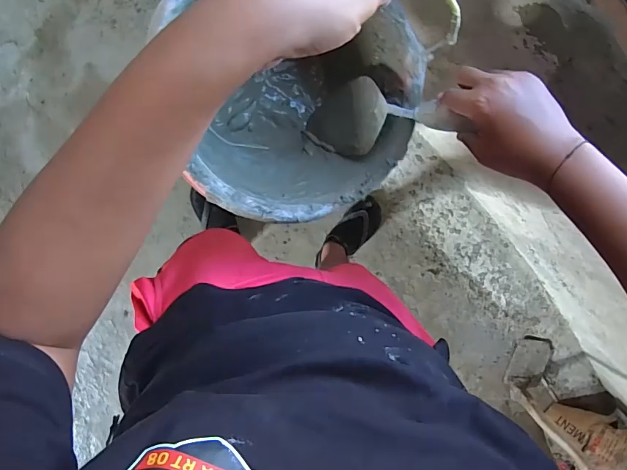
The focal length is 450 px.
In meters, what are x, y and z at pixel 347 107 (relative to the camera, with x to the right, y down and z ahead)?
(0.041, -0.151, 0.523)

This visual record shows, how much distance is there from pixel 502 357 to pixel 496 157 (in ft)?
4.480

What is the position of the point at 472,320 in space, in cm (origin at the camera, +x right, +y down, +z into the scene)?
(55.1, 28.1, 147.3)

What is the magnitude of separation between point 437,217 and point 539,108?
3.428 feet

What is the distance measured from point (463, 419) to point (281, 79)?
1.580 feet

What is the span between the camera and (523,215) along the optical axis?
3.550 feet

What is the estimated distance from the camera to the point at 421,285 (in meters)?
1.446

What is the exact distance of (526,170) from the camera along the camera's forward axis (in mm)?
346

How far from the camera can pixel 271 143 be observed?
1.891ft

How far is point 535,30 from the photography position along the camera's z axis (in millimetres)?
472

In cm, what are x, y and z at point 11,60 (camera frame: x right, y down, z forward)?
(-90.6, -58.2, 109.7)

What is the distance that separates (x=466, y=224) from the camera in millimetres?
1364

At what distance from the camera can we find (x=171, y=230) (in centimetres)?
128.7

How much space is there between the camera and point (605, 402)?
1.613 metres

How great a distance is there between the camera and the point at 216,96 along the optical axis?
0.202 m
